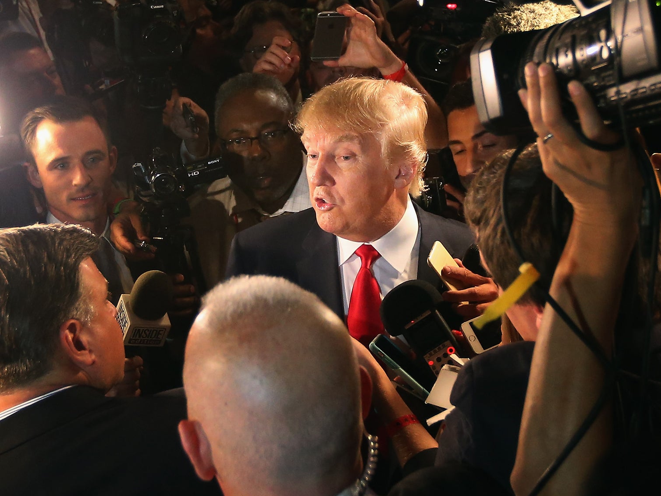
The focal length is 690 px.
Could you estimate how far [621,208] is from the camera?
3.57 ft

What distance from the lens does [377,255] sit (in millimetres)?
2481

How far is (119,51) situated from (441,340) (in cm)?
224

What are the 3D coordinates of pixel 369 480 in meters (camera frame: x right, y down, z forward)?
(0.06, 0.38, 1.13)

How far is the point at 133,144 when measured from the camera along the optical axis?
147 inches

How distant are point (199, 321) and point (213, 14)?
12.4ft

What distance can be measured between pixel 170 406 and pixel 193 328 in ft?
1.49

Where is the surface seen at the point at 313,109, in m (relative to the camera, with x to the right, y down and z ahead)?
(-0.06, -0.49, 2.46)

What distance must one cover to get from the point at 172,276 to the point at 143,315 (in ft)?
1.77

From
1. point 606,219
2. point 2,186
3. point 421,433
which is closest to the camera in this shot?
point 606,219

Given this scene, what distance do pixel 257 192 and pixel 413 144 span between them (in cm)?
106

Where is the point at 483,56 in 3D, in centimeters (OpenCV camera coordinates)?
(27, -34, 123)

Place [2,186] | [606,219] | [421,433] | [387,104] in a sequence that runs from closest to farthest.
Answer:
[606,219] < [421,433] < [387,104] < [2,186]

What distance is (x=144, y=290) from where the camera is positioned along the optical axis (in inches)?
100

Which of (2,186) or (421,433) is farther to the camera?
(2,186)

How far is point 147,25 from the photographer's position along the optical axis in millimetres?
3239

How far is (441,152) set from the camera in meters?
3.33

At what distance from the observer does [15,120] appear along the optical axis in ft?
11.3

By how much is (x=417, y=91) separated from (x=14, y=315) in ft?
5.77

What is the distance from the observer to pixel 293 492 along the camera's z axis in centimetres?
103

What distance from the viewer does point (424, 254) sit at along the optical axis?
8.18 ft

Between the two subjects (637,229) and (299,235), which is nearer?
(637,229)

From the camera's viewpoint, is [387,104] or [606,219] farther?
[387,104]
